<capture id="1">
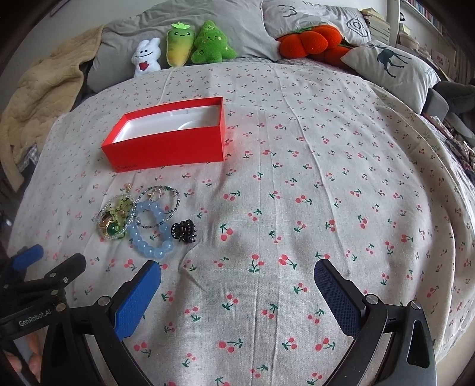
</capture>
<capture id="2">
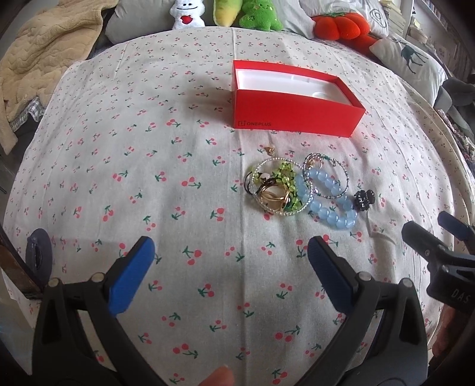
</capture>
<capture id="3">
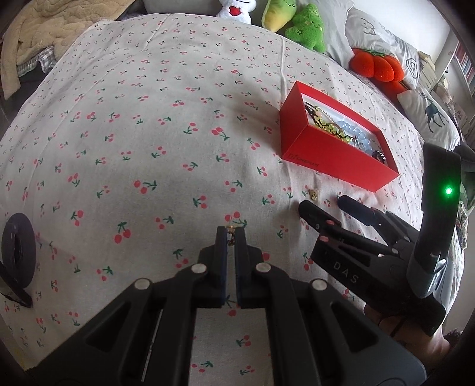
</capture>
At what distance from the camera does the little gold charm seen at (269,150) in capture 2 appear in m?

0.203 m

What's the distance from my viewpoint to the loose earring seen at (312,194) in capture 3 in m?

0.183 m

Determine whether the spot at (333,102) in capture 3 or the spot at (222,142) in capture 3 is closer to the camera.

the spot at (222,142) in capture 3

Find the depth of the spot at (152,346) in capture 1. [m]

0.107 m

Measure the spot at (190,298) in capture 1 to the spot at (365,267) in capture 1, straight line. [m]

0.166 m

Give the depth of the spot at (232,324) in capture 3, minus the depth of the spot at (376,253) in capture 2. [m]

-0.028 m

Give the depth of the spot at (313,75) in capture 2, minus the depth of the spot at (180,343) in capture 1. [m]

0.117 m

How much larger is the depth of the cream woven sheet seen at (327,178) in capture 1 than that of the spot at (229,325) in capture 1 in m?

0.089 m

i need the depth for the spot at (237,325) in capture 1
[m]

0.123 m

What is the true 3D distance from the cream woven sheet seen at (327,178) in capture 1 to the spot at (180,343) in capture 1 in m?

0.237 m

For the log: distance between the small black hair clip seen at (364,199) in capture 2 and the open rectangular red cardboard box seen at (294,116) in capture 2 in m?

0.127 m

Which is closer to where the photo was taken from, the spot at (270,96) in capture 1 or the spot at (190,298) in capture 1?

the spot at (190,298) in capture 1

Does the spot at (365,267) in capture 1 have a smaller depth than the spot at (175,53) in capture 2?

yep

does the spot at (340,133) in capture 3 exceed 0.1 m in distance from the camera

yep

